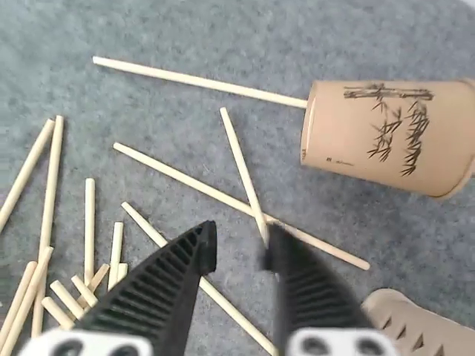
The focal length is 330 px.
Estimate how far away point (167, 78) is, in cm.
23.6
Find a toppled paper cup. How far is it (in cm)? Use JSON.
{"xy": [386, 136], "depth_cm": 18.5}
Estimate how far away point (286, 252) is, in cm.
11.5
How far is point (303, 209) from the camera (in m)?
0.237
